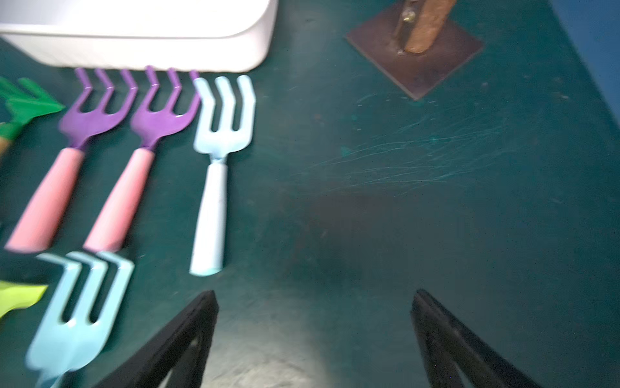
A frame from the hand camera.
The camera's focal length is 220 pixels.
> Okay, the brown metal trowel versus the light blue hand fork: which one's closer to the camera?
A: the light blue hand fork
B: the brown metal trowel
A
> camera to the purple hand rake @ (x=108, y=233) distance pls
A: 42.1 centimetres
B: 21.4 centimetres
B
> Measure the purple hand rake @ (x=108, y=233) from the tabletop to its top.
2.0 centimetres
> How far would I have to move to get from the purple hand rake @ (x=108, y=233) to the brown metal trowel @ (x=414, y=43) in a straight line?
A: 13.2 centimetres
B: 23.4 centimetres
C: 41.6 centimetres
C
